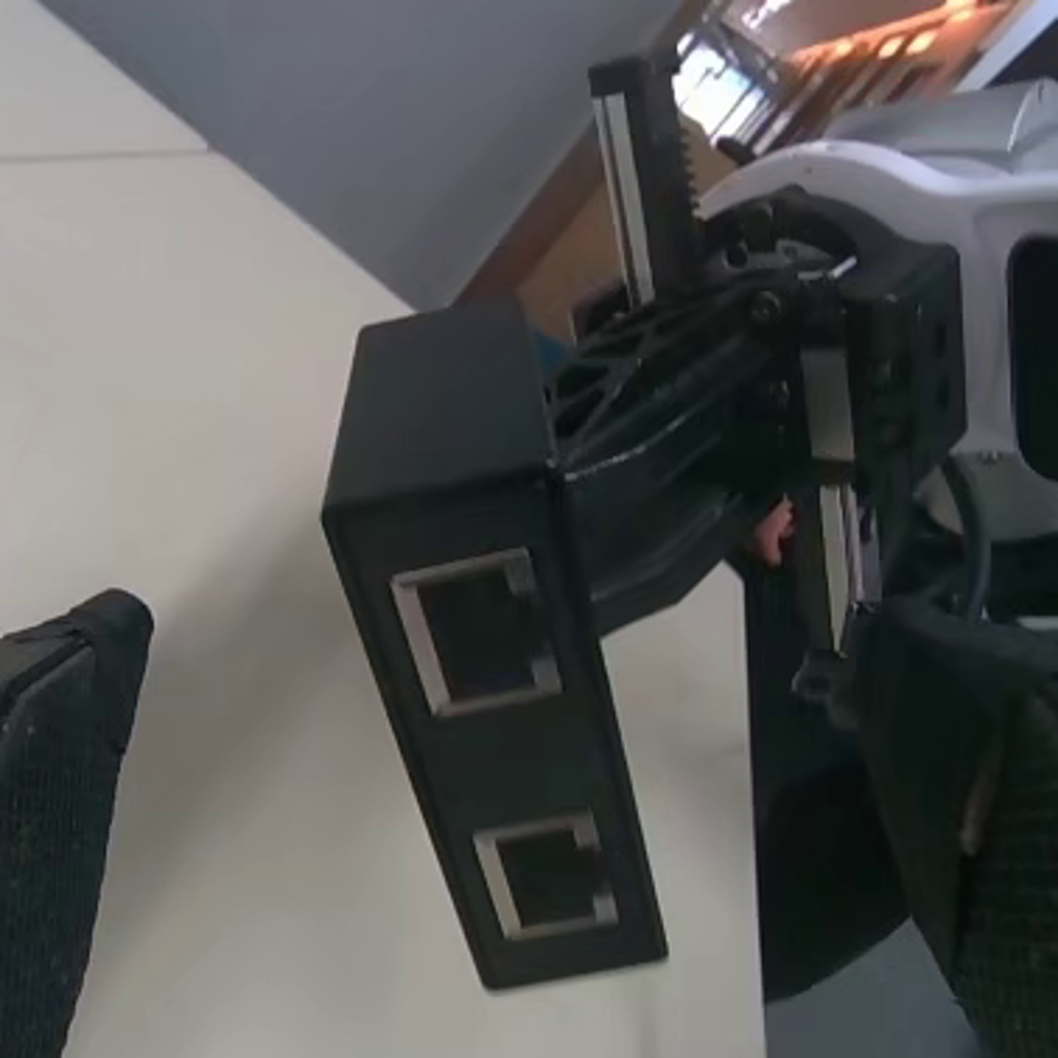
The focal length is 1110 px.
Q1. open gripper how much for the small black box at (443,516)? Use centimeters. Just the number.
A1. 2.0

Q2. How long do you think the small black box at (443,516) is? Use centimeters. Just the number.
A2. 7.5

